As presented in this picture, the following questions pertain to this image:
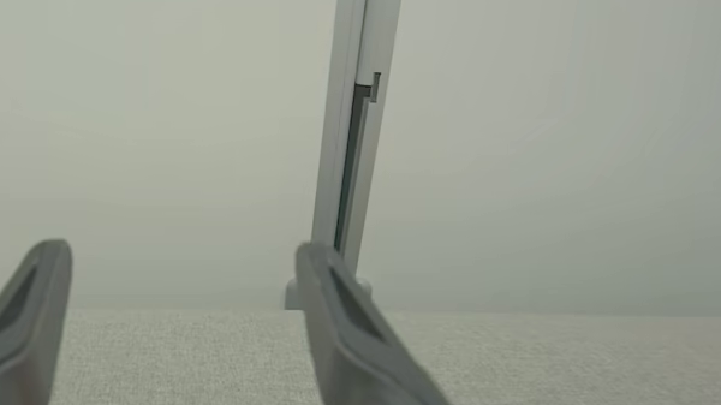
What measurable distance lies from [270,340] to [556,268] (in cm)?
53.8

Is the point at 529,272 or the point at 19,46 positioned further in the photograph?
the point at 529,272

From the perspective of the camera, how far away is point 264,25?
658mm

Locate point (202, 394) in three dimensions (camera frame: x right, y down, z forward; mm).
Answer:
(-93, 116, 343)

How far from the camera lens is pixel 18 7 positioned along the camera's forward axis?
1.924 ft

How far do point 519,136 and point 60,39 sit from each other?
0.549 m

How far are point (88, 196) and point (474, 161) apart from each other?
474 millimetres

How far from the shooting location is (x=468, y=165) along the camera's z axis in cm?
77.4

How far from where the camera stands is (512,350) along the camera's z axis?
1.471 ft

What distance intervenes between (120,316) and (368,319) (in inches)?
14.93

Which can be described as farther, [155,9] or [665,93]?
[665,93]

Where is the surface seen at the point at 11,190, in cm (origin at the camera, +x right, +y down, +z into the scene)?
(-42.6, -1.8, 65.4)

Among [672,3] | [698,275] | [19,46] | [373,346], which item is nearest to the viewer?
[373,346]

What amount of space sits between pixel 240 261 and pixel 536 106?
0.396 meters

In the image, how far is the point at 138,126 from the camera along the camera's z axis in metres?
0.663

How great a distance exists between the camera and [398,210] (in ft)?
2.555

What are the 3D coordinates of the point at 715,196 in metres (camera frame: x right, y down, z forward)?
(0.428, -0.007, 0.857)

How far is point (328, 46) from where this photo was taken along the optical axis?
0.683 metres

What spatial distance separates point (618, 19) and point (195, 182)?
20.04 inches

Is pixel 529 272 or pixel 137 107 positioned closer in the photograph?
pixel 137 107

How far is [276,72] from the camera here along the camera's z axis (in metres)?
0.680

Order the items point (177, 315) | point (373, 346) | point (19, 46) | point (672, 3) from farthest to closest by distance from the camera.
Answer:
1. point (672, 3)
2. point (19, 46)
3. point (177, 315)
4. point (373, 346)

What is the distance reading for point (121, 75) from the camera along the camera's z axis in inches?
25.14
